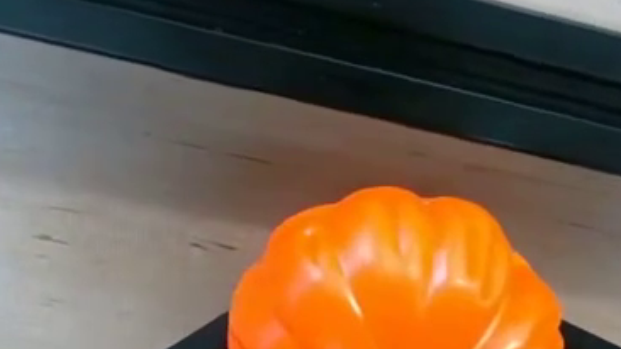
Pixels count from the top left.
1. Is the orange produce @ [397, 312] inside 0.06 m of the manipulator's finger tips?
Yes
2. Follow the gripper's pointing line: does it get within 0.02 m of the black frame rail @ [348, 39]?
No
